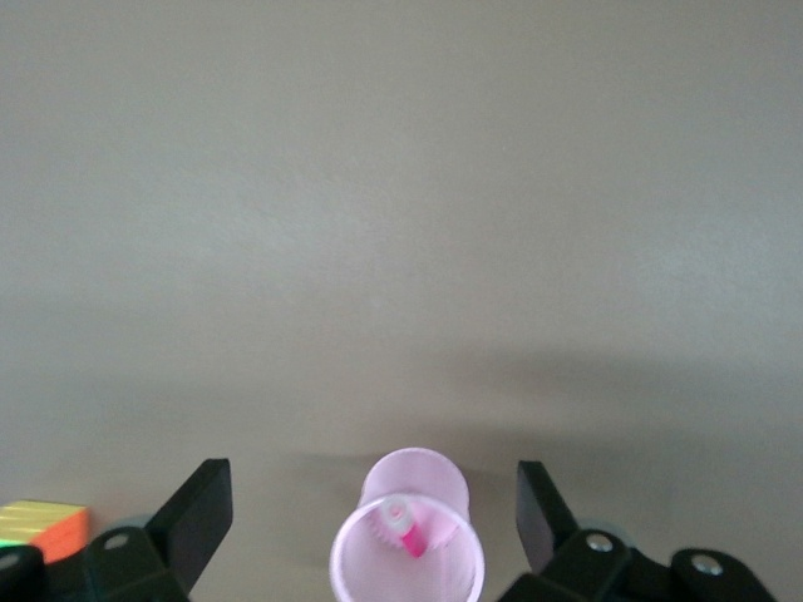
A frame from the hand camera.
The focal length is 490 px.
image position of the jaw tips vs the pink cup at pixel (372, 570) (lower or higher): higher
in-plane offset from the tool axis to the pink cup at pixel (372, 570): left by 1 centimetre, then down by 14 centimetres
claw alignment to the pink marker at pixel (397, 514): right by 0 centimetres, then down by 11 centimetres
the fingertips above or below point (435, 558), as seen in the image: above
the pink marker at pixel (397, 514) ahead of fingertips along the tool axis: 19 centimetres
